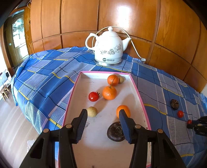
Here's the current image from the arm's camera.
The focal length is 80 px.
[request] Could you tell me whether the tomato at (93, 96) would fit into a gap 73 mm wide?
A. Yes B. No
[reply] A. Yes
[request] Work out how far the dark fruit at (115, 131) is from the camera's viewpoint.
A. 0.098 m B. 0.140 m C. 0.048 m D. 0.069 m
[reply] B. 0.140 m
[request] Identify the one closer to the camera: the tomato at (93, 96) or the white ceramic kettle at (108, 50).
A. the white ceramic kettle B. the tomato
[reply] B. the tomato
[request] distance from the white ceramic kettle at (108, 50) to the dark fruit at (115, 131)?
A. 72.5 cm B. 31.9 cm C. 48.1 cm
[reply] B. 31.9 cm
